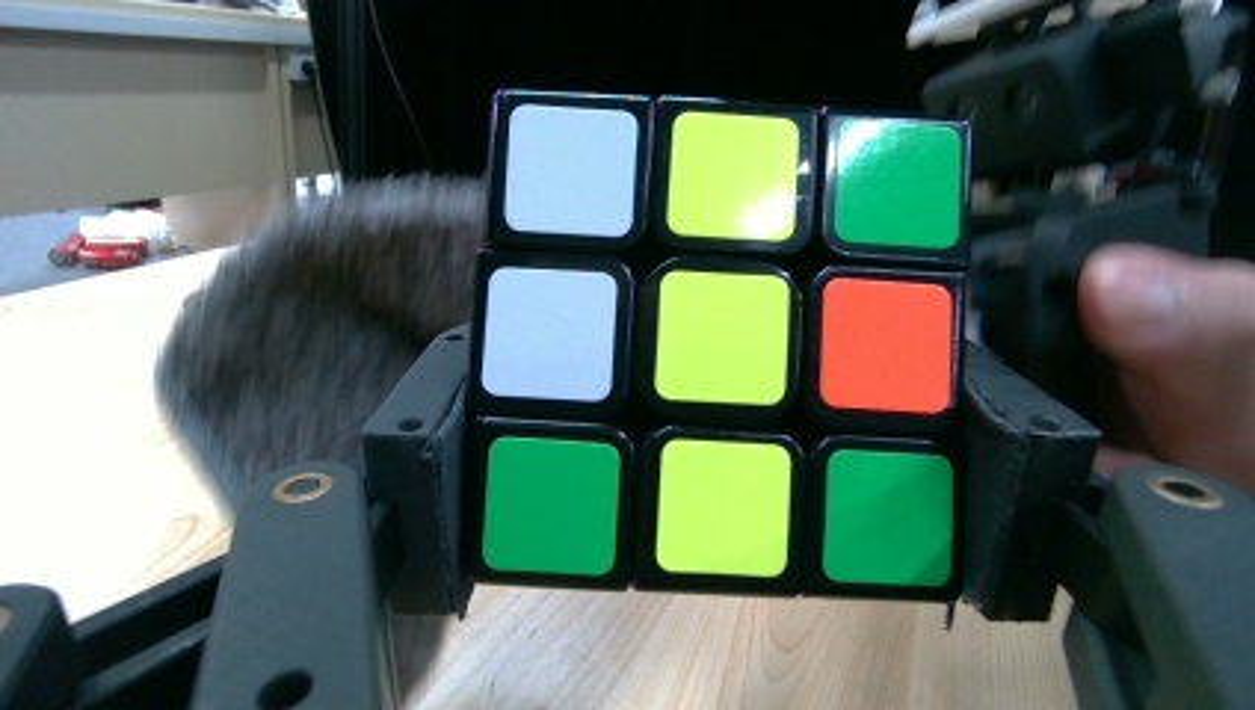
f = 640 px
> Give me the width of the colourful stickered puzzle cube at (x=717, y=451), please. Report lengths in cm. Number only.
6.3
